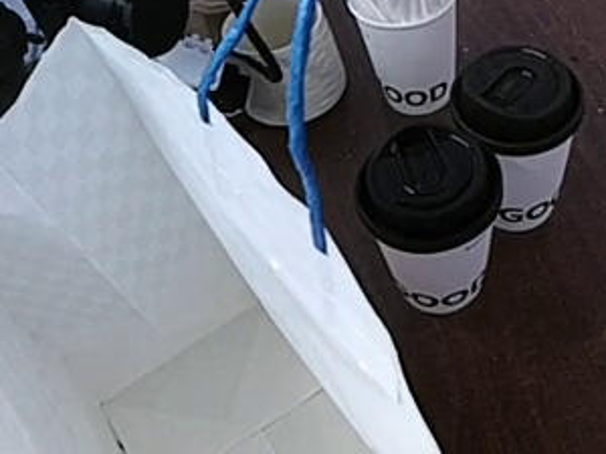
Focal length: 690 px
The distance between the lens and point <554, 275> is 0.47 metres.
Looking through the camera, point <108, 448> is about 0.42 metres away.
From point <540, 275> to point <176, 448> it is 0.28 metres.
The photo places point <479, 138> at a depth of 0.41 metres.
The photo places point <471, 271> at a depth of 0.42 metres.
